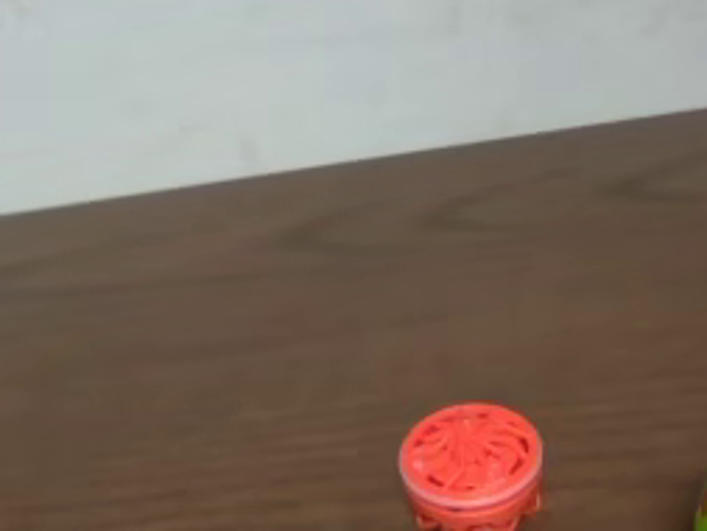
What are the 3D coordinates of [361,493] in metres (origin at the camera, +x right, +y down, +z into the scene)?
(0.004, 0.087, 0.346)

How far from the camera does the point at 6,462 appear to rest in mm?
401

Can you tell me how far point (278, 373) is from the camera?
0.422 metres

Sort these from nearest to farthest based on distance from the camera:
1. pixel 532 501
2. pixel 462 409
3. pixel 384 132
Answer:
pixel 532 501, pixel 462 409, pixel 384 132

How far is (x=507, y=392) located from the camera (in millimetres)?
381

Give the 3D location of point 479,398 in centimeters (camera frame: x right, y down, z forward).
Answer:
(5.4, 5.7, 38.3)

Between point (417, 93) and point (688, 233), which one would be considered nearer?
point (688, 233)

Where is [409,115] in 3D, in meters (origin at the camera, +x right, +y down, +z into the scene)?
(0.038, -0.098, 0.596)

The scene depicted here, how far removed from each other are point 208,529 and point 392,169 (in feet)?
1.001

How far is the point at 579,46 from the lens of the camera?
0.575 m

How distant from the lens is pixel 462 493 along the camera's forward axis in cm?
30.6

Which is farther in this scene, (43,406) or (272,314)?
(272,314)

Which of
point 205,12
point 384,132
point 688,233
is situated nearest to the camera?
point 688,233

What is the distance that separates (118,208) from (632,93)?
0.345 meters

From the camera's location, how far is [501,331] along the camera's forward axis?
1.378 ft

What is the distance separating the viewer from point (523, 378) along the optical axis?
388mm

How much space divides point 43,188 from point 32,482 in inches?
10.95

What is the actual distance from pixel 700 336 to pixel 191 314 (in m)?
0.253

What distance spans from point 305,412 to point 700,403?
0.165 m

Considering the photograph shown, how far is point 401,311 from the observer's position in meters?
0.448

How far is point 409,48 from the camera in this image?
0.575m

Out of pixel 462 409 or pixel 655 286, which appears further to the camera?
pixel 655 286

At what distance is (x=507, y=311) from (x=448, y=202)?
0.124 meters
